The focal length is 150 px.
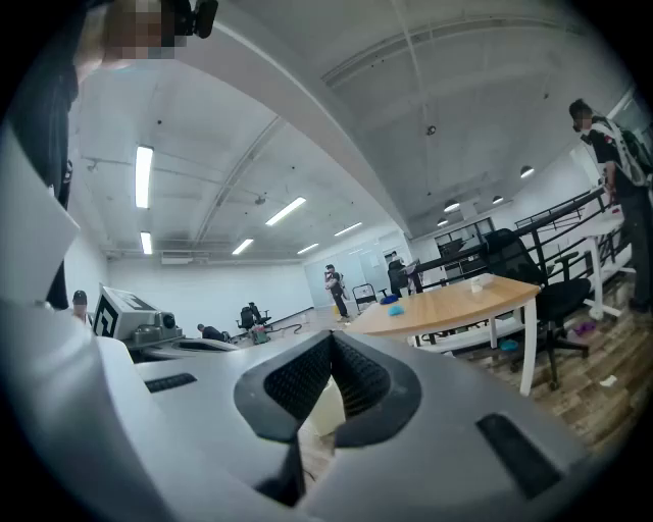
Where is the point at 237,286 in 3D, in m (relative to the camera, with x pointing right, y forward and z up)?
(-3.684, 5.582, -1.262)

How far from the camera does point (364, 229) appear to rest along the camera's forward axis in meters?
6.846

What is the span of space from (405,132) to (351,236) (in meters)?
4.924

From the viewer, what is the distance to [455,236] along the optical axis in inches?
250.47

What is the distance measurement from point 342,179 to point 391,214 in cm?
179.8

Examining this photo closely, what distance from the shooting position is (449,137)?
8.450 ft

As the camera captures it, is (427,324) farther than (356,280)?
No

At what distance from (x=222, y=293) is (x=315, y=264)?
4.444 metres

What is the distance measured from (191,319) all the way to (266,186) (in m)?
4.866

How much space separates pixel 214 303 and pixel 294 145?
5591mm

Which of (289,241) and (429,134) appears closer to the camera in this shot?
(429,134)

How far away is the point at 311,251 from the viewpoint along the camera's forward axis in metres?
8.015

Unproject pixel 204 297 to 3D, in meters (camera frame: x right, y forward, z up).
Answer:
(-4.392, 4.474, -1.471)

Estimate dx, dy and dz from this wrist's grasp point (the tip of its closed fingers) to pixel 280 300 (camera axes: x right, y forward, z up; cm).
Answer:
(-230.3, 679.9, -205.1)

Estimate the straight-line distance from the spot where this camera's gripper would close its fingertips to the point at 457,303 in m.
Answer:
1.109

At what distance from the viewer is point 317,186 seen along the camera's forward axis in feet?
13.379

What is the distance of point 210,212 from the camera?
3.097 m

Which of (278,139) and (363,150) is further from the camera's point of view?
(363,150)

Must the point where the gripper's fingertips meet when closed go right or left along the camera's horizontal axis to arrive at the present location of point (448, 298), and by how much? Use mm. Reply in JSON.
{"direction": "right", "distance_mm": 889}

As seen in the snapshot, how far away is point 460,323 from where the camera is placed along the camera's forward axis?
2.113ft

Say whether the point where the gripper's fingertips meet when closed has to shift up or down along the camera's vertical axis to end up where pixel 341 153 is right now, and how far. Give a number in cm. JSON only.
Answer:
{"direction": "up", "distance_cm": 96.2}

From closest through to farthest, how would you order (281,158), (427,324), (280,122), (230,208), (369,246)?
(427,324), (280,122), (281,158), (230,208), (369,246)

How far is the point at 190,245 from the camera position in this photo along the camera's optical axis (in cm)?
405.1

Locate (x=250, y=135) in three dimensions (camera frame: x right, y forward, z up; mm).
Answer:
(-1234, 1897, 1890)

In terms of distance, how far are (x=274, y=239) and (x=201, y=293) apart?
362.1cm

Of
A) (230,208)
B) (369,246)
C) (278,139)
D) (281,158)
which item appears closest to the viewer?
(278,139)

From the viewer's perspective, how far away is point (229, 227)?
4.523m
